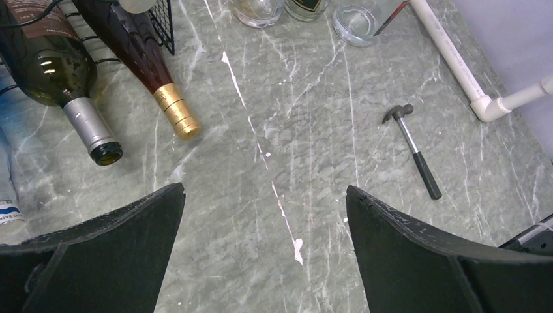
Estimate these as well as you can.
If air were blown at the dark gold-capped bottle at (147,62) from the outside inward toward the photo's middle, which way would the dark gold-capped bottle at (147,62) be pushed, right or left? right
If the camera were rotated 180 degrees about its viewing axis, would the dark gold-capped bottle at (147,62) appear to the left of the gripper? no
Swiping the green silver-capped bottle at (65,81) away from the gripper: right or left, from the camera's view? left
